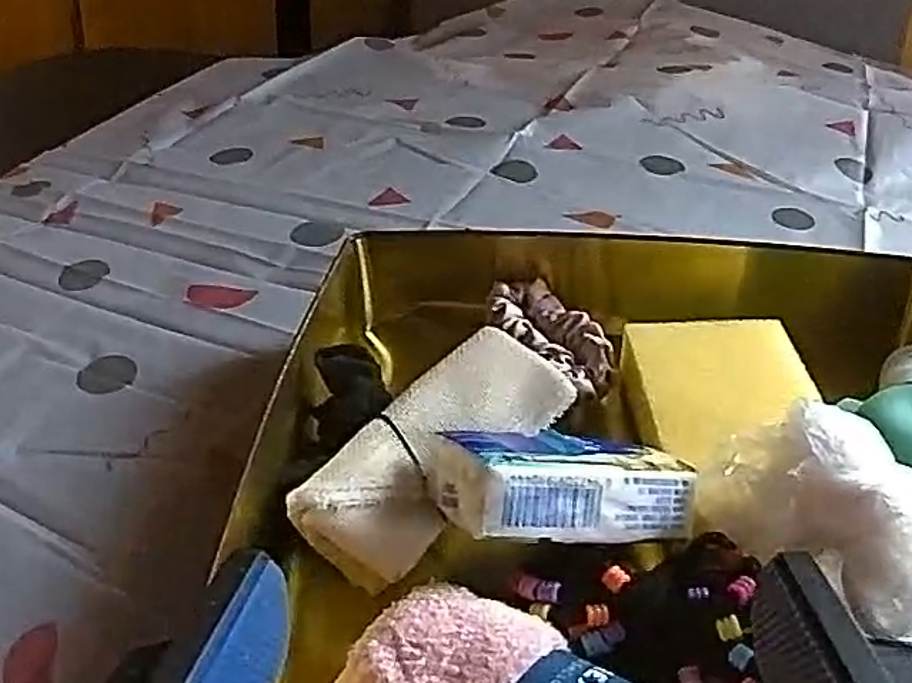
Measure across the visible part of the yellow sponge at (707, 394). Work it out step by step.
Real span ≈ 7.5 cm
Endpoints: (626, 397), (816, 391)
Apparent span = √((816 − 626)² + (397 − 391)²) = 190 px
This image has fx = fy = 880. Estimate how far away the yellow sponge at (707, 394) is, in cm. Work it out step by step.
Distance = focal length × real span / apparent span = 880 × 7.5 / 190 = 34.7 cm
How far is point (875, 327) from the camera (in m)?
0.398
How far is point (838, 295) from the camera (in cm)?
39.3
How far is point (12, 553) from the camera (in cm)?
27.9
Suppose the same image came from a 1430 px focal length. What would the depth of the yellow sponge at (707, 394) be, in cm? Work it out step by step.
Distance = focal length × real span / apparent span = 1430 × 7.5 / 190 = 56.4 cm
